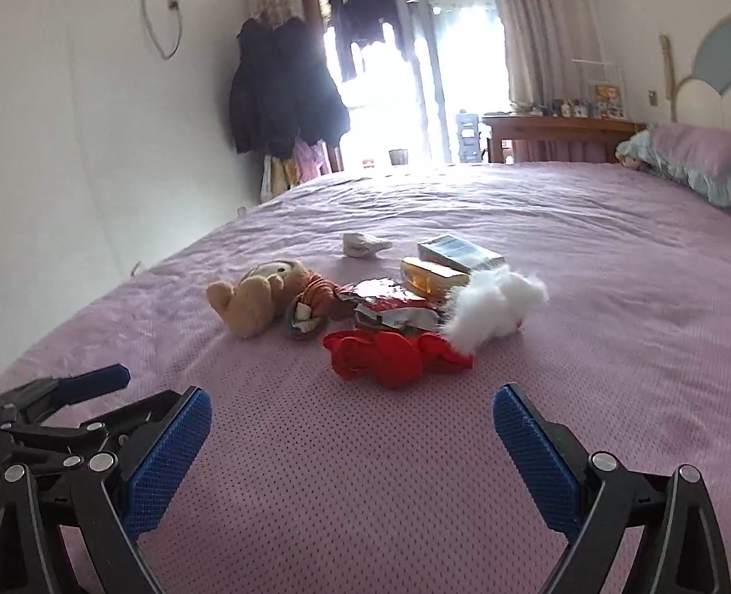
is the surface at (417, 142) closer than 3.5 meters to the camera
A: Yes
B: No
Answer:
A: Yes
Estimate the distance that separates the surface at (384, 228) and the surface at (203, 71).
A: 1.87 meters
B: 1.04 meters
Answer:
A: 1.87 meters
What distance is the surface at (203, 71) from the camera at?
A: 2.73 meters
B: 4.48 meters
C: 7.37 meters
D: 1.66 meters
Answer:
D: 1.66 meters
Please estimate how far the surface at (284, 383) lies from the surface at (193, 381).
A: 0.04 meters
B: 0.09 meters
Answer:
B: 0.09 meters
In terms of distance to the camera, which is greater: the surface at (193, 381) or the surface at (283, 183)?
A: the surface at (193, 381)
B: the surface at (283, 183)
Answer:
B: the surface at (283, 183)
